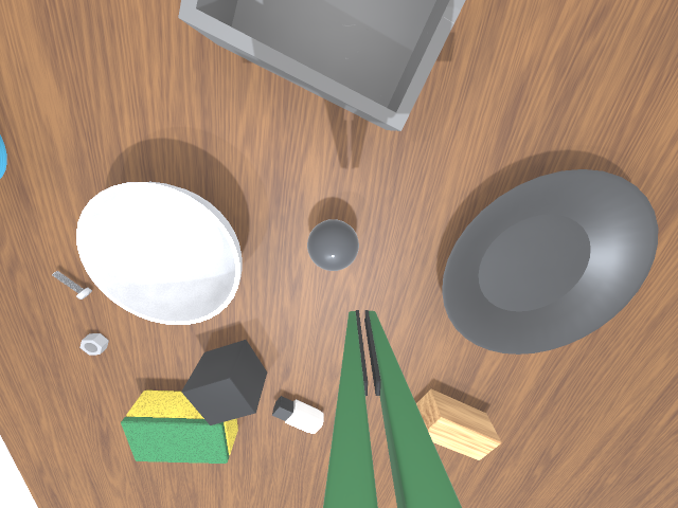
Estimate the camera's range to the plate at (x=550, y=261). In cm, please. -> 21.4 centimeters
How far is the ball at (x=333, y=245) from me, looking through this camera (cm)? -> 17.5 centimeters
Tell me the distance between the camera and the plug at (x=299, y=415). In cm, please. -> 26.6 centimeters
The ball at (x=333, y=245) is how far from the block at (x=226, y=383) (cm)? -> 13.6 centimeters
